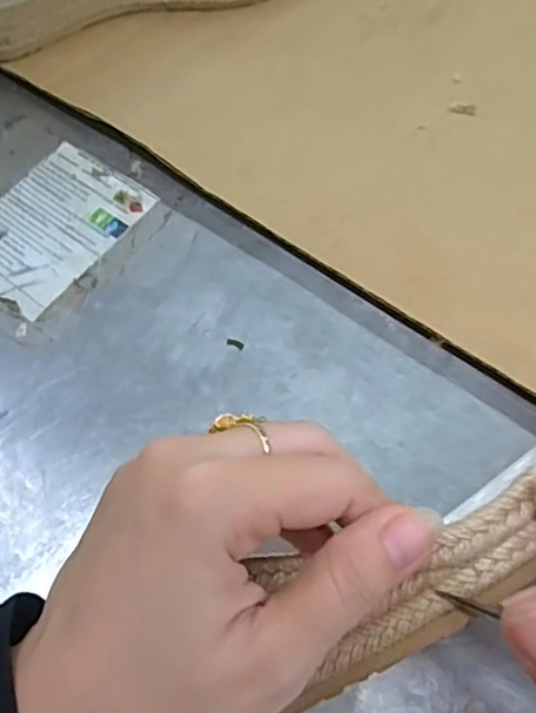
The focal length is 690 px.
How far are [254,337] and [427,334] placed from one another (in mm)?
79

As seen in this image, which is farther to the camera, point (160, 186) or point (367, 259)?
point (160, 186)

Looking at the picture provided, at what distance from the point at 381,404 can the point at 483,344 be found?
51 millimetres

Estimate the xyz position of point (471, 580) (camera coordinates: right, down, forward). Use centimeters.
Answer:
(5.7, 6.3, 19.5)

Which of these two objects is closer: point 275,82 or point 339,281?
point 339,281

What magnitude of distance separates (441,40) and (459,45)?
0.44 inches

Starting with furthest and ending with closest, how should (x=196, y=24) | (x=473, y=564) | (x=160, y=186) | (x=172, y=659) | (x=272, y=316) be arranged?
(x=196, y=24)
(x=160, y=186)
(x=272, y=316)
(x=473, y=564)
(x=172, y=659)

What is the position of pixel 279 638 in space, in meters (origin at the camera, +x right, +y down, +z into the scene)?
(0.003, 0.068, 0.165)

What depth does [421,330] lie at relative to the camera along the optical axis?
1.050 ft

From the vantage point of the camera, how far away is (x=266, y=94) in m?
0.392

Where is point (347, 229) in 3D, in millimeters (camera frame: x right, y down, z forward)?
(39, -62, 342)

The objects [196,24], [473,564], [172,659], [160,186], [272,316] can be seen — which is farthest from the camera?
[196,24]

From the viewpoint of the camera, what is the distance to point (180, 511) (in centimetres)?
16.5

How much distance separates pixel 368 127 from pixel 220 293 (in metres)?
0.133

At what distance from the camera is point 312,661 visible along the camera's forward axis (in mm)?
168

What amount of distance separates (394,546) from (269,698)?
4.9 centimetres

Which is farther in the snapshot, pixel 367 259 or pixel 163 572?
pixel 367 259

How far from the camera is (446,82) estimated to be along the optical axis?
41.0 cm

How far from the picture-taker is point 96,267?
34.4 centimetres

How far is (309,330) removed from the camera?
12.79 inches

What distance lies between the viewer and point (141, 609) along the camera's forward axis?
0.162 m

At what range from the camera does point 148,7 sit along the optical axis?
17.02 inches

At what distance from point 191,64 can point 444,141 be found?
6.05 inches
